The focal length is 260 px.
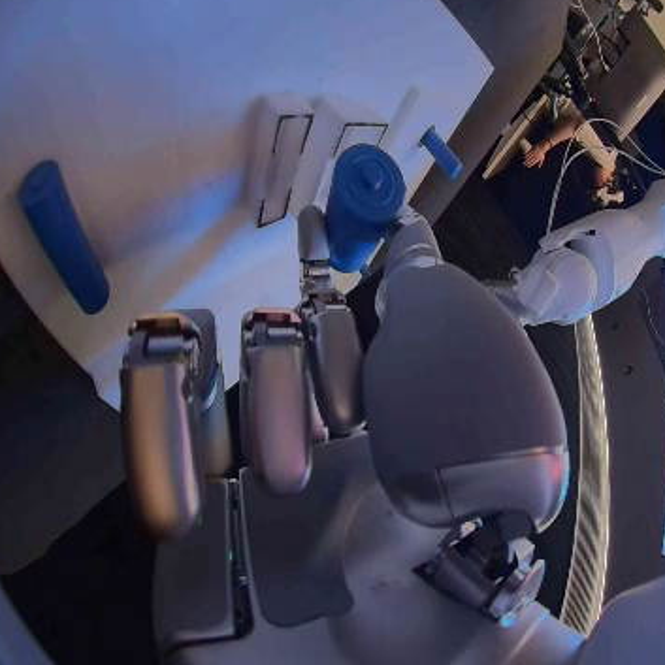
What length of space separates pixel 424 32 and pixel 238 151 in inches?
5.00

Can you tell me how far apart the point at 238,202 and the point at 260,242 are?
4.4 cm

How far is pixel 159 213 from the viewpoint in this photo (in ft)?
0.303

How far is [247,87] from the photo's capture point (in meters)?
0.078

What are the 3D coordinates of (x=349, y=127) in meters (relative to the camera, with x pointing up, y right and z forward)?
(0.079, 0.006, 0.105)

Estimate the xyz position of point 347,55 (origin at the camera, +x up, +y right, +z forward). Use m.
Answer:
(0.105, 0.004, 0.091)

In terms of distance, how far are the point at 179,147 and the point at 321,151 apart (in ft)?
0.217

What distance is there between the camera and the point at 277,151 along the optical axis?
99 millimetres

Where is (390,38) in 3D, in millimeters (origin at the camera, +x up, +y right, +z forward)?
(126, 27, 95)

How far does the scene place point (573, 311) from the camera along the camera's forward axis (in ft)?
0.786

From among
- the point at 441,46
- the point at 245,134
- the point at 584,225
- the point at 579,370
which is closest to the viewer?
the point at 245,134

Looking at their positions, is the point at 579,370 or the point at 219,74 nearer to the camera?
the point at 219,74

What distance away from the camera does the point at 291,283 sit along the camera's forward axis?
257 millimetres

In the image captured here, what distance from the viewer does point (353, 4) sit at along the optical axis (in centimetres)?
7.0

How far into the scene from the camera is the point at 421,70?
0.423ft

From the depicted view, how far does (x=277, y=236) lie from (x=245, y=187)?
57mm

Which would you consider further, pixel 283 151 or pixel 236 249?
pixel 236 249

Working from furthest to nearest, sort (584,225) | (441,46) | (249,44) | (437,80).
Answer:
(584,225) > (437,80) > (441,46) > (249,44)

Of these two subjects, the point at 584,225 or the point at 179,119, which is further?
the point at 584,225

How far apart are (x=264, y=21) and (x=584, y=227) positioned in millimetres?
423

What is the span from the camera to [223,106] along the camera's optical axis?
77 mm

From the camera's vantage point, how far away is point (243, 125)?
9.0cm

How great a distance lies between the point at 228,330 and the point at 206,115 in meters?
0.172
